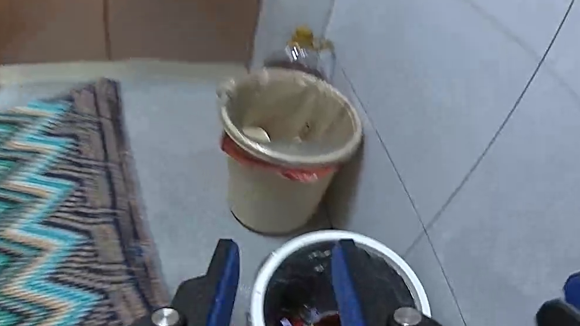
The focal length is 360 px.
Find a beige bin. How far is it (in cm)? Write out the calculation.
Pixel: (292, 128)
Edge pixels: (287, 69), (299, 227)
Apparent size = √((299 - 287)² + (227 - 69)²) = 158 px
Physical size ≈ 34.3 cm
Distance from the camera = focal length × physical size / apparent size = 360 × 34.3 / 158 = 78.2 cm
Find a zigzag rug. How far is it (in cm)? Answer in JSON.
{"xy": [2, 224], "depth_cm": 19.9}
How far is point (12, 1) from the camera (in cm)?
75.9
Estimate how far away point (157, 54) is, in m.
1.029
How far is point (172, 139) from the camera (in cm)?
93.9
